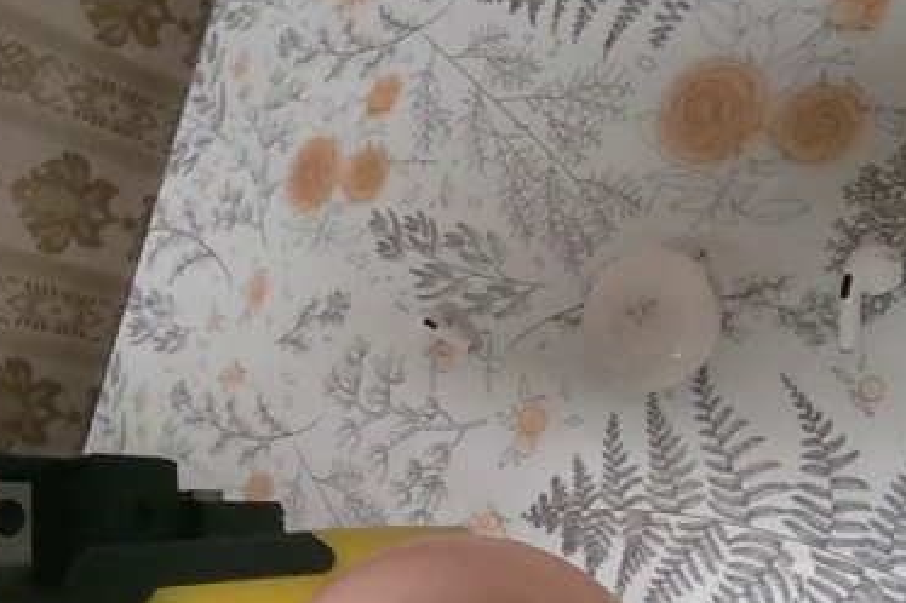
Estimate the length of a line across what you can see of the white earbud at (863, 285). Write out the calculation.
Physical size: about 2.7 cm
Endpoints: (838, 325), (889, 246)
Size in the image = sqrt((889 - 838)^2 + (325 - 246)^2) = 94 px
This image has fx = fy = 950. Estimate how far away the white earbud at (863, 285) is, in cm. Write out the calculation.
Depth = focal length * physical size / size in the image = 950 * 2.7 / 94 = 27.3 cm
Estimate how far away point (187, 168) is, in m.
0.563
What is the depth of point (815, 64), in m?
0.312
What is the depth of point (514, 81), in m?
0.401
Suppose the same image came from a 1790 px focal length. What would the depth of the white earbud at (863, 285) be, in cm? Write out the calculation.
Depth = focal length * physical size / size in the image = 1790 * 2.7 / 94 = 51.4 cm
